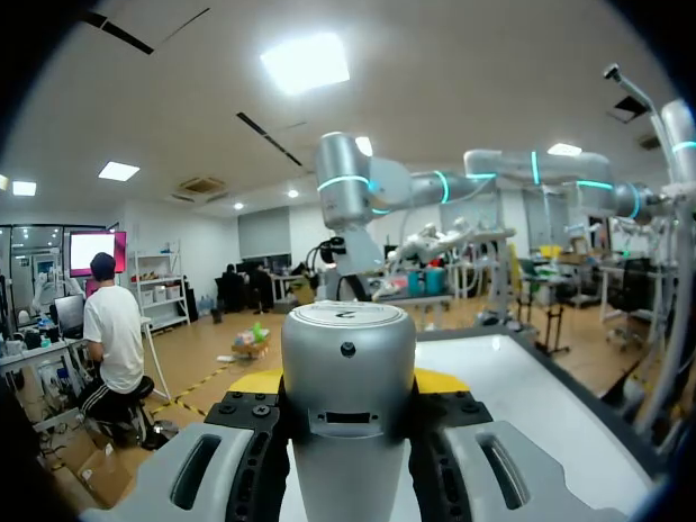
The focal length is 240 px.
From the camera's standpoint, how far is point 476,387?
0.396 meters

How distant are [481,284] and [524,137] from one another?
3.063 meters

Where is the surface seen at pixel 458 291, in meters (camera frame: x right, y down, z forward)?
(2.335, 0.646, 4.651)

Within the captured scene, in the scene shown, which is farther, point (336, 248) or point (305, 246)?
point (305, 246)

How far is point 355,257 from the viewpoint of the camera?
40.6 cm

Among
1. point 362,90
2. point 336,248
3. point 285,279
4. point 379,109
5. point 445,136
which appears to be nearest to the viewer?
point 336,248

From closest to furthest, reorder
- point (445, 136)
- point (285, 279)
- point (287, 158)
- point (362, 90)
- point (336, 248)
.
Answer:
point (336, 248) → point (362, 90) → point (445, 136) → point (287, 158) → point (285, 279)

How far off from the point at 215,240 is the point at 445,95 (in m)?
5.465

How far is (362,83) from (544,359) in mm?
2367

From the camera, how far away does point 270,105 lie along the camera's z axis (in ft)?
6.313

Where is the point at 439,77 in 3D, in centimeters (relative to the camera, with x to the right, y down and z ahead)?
(82.5, -171.5, 159.6)

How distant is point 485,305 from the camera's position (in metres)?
3.630

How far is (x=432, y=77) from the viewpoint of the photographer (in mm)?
1612

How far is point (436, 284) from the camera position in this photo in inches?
63.09

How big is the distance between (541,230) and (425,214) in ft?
8.683

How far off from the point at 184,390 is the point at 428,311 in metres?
3.680

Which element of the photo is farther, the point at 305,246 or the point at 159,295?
the point at 305,246

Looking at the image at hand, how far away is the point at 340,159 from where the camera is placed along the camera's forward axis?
0.420 meters

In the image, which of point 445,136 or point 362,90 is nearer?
point 362,90

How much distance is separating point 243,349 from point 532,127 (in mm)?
4593

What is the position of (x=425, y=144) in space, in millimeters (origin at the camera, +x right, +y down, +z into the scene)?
(1123, -1715, 3067)

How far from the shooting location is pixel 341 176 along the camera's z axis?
417 mm

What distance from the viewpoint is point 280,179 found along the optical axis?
401.0 cm
